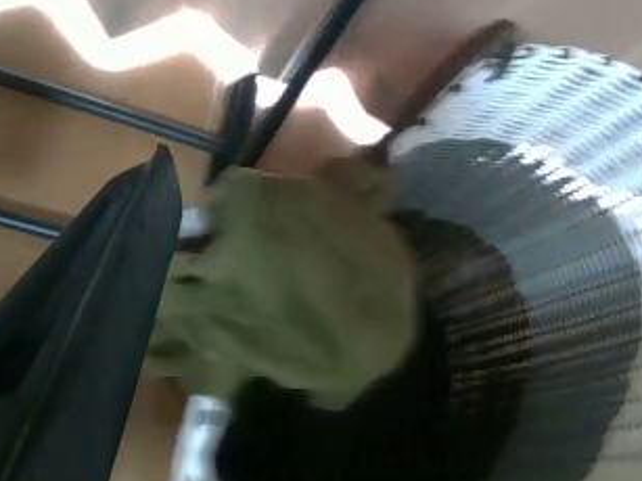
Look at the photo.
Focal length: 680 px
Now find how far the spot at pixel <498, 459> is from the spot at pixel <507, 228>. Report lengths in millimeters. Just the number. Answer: 258
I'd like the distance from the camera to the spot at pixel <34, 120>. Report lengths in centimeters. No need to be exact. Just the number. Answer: 77
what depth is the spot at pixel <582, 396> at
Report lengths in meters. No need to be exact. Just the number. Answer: 0.70
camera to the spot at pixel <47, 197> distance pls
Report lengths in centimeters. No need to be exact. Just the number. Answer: 76
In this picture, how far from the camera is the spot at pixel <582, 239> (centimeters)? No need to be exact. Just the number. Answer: 72
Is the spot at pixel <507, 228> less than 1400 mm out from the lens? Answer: Yes
